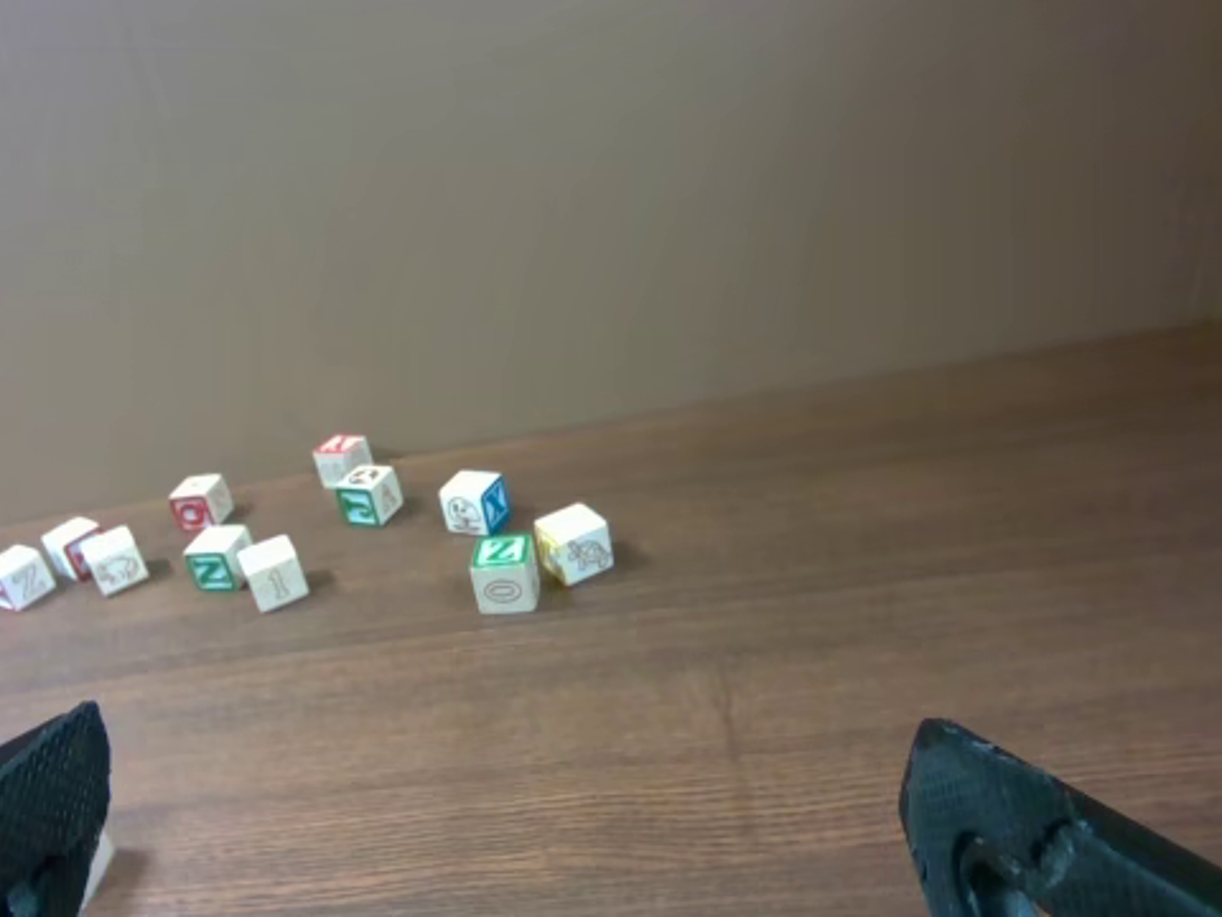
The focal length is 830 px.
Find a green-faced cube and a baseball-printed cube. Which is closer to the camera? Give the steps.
Green-faced cube: pixel (505, 576), depth ≈ 43.1 cm
Baseball-printed cube: pixel (19, 582), depth ≈ 54.1 cm
Comparison: 43.1 < 54.1
Answer: green-faced cube
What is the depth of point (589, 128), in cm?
54.6
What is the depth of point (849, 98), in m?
0.538
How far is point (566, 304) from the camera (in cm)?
60.0
